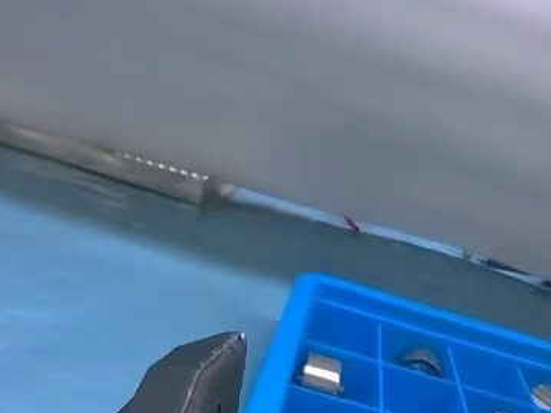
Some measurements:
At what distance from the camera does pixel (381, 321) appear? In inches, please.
16.1

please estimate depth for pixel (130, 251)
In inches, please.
21.0

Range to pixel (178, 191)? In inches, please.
28.1

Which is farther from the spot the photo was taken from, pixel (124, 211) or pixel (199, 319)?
pixel (124, 211)

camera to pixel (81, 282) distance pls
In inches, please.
18.0

